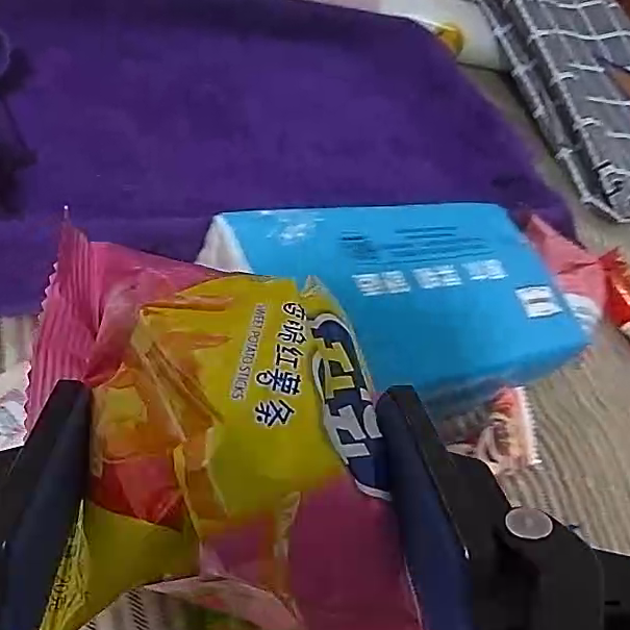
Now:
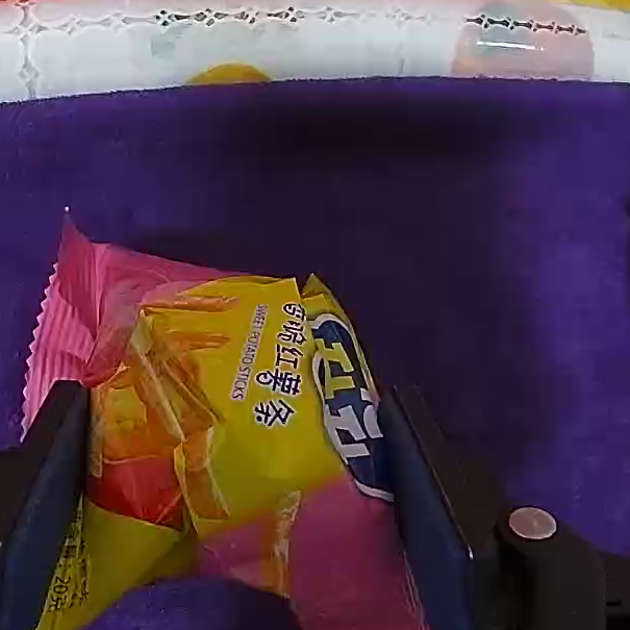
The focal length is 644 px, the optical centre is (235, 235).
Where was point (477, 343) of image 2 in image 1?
[297, 108]
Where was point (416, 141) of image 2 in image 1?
[264, 27]
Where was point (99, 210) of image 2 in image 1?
[101, 29]
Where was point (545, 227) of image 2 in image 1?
[344, 77]
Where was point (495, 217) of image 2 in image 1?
[311, 67]
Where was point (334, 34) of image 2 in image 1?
out of view
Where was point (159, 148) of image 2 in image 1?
[133, 5]
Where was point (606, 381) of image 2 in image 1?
[385, 142]
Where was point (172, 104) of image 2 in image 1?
out of view
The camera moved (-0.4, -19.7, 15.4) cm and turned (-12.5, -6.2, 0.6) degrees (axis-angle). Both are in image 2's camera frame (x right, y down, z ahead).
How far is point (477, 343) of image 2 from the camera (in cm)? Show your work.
Same point in image 1: (297, 108)
Lens distortion: too large to triangulate
Depth ≈ 20.4 cm
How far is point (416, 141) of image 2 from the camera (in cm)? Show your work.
Same point in image 1: (264, 27)
Lens distortion: too large to triangulate
Depth ≈ 22.5 cm
